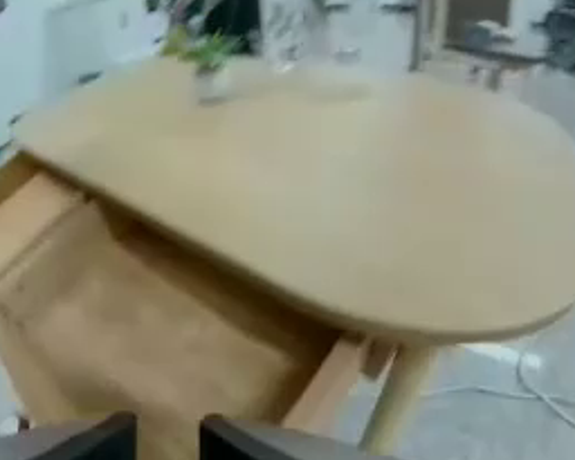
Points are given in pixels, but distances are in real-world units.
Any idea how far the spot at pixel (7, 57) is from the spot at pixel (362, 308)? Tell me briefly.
Just about 2857 millimeters.
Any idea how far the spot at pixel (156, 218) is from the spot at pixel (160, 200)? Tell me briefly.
Just about 23 millimeters.
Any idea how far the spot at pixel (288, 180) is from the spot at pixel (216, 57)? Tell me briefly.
Just about 277 millimeters.
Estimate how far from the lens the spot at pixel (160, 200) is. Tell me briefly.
283 millimeters, roughly.
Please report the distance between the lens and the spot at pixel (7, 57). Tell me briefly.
I'd estimate 1754 millimeters.
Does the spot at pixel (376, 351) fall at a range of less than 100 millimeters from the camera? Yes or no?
No
